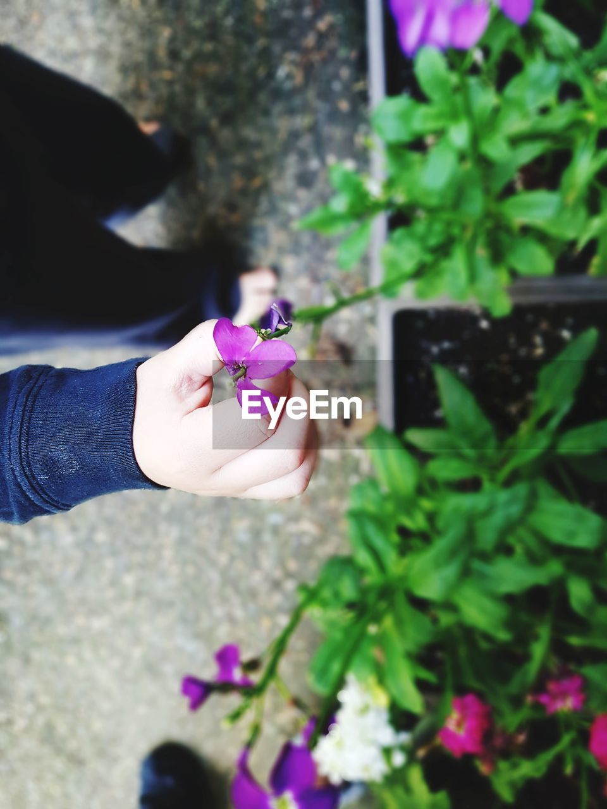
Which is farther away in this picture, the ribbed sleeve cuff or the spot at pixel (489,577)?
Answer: the spot at pixel (489,577)
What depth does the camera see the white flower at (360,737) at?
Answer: 51.4 centimeters
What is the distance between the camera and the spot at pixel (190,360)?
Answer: 30.0 centimeters
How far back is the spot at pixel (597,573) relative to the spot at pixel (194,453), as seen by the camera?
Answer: 16.6 centimeters
